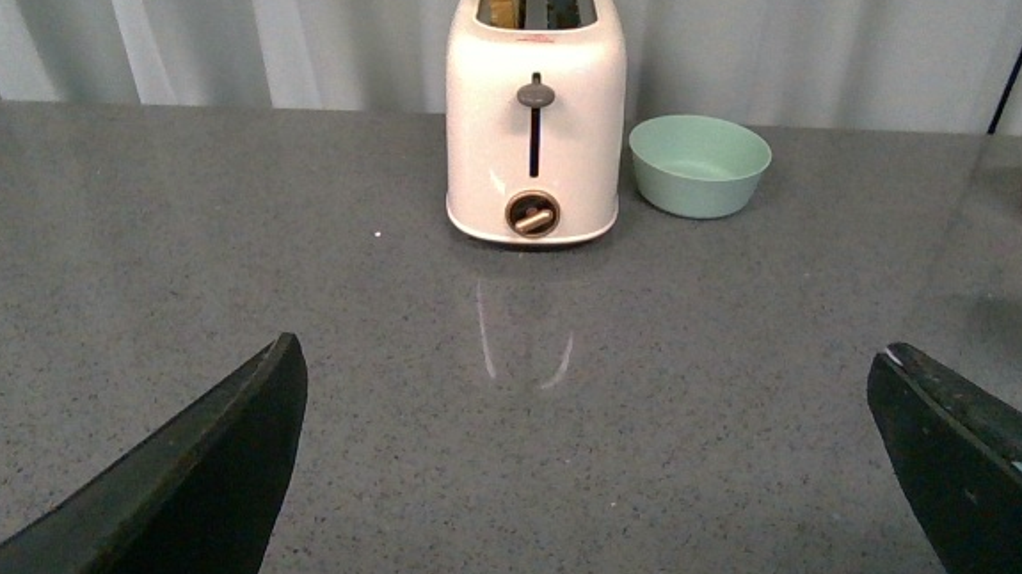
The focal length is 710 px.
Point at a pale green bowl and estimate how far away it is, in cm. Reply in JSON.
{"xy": [690, 151], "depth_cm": 67.1}
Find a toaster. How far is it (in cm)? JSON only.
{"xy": [537, 93], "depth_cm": 45.4}
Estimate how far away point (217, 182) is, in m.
0.641
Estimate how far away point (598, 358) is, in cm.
45.3
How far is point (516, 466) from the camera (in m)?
0.378
